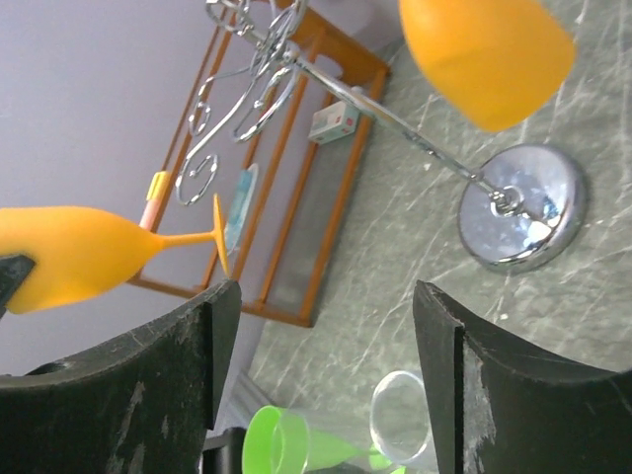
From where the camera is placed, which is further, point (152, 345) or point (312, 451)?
point (312, 451)

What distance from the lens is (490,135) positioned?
53.1 centimetres

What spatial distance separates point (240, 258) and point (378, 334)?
0.237m

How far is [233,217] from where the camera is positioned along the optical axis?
2.398 feet

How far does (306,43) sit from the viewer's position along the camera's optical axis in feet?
2.405

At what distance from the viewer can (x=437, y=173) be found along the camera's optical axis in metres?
0.588

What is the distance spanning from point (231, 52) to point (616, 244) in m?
0.659

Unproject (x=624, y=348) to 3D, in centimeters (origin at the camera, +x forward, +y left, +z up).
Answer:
(33.4, -25.4, -9.1)

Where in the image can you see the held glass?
[80,253]

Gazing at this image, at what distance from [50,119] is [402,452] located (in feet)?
2.306

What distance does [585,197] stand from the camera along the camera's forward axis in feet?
1.309

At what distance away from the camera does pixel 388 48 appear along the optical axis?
2.653 feet

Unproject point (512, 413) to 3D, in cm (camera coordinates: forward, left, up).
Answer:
(6.1, -2.9, -2.6)

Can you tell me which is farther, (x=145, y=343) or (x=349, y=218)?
(x=349, y=218)

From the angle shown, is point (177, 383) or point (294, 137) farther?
point (294, 137)

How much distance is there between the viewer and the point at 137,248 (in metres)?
0.354

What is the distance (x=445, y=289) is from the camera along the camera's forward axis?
1.676ft

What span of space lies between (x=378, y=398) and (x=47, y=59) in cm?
70.6
